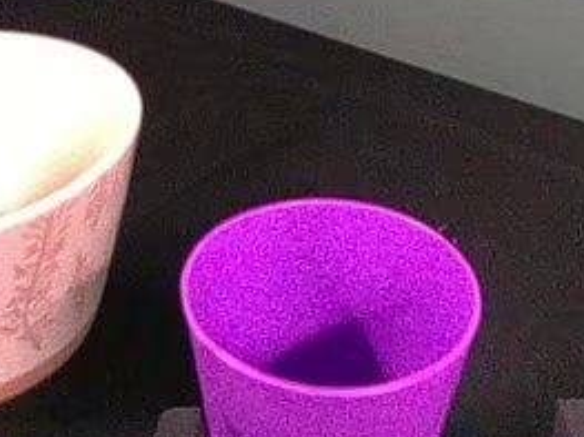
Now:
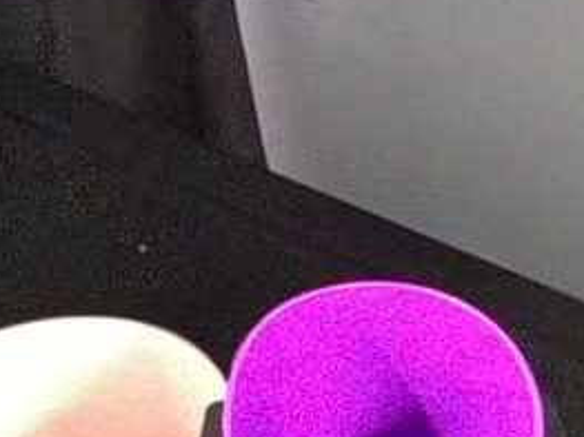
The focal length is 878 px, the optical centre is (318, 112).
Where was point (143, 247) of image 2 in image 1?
hidden
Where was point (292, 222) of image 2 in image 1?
[196, 23]
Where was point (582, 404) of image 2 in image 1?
[489, 163]
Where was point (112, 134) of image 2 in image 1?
out of view
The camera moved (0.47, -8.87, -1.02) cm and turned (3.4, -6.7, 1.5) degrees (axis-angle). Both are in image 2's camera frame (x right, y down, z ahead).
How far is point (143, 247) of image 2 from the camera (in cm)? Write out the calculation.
Match in image 1: hidden, so can't triangulate
Estimated depth ≈ 52.2 cm
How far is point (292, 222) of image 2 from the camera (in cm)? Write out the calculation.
Match in image 1: (196, 23)
Lens distortion: small
With the camera's turn undone = (196, 23) rotated by (-3.4, 6.7, -1.5) degrees = (298, 78)
Disparity in y = 78 - 222 = -144 px
Pixels from centre = 78 - 112 = -34 px
Depth = (focal length × move down - pixels from centre × move ahead) / disparity = (878 × (-8.87) - (-34) × (-1.02)) / (-144) = (-7787.86 - 34.68) / (-144) = -7822.54 / (-144) = 54.3 cm
